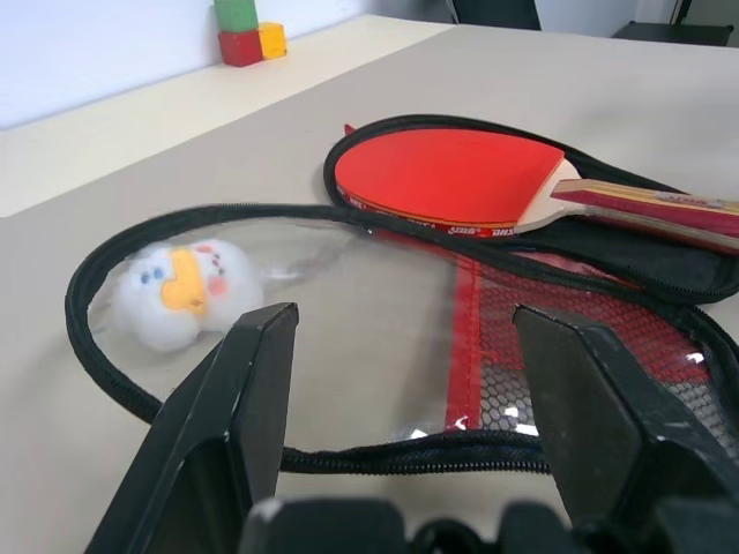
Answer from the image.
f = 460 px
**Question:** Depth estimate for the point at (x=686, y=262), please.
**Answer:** 0.227 m

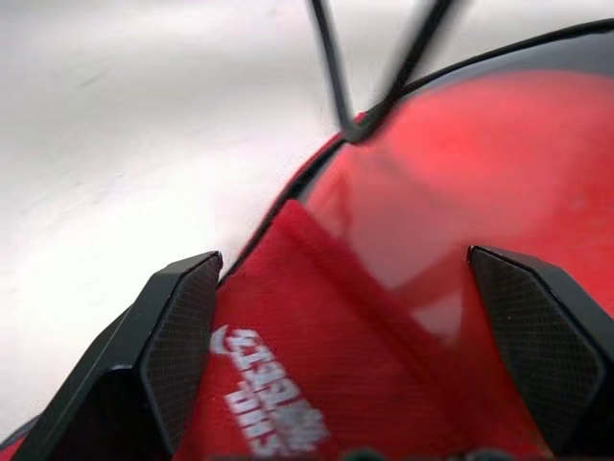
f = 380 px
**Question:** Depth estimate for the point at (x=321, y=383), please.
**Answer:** 0.088 m

